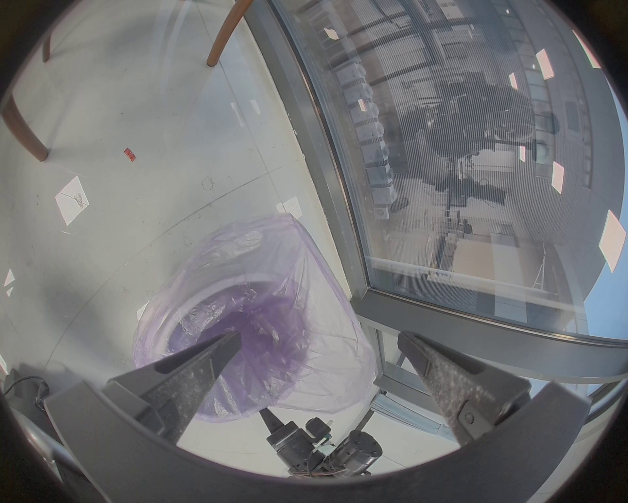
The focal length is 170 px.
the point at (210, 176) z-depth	32.2 centimeters
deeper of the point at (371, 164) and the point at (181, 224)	the point at (371, 164)
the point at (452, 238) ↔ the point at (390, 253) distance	24.7 centimeters
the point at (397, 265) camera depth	65.4 centimeters
